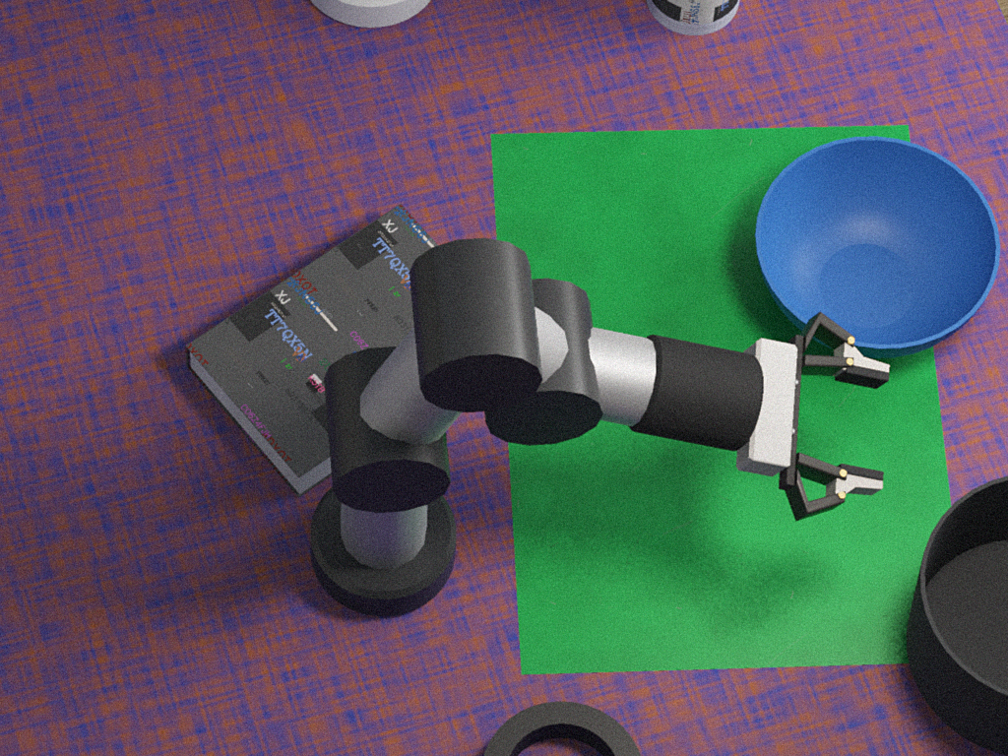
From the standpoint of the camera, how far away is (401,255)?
290.9 centimetres

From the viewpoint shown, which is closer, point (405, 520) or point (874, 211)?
point (405, 520)

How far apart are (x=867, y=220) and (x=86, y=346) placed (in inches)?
22.18

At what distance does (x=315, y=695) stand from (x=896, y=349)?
0.465m

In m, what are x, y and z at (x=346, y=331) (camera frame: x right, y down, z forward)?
(-0.110, -0.032, 2.879)

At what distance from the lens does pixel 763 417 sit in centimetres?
269.7

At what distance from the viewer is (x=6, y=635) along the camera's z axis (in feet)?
9.163

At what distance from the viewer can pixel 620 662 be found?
2801 millimetres

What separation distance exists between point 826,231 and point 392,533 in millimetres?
426

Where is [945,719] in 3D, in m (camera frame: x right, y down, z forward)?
(0.297, 0.229, 2.784)

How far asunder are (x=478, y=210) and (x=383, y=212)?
0.224ft

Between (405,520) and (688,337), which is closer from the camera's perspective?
(405,520)

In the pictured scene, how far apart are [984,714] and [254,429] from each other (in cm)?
53.6

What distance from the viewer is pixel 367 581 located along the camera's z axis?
9.135 feet

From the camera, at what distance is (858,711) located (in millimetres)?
2792

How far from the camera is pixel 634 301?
9.629ft

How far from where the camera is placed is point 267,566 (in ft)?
9.269

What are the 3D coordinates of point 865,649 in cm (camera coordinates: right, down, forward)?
(24.6, 18.4, 281.4)

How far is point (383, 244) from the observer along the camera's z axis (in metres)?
2.913

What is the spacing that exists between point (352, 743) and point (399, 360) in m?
0.309
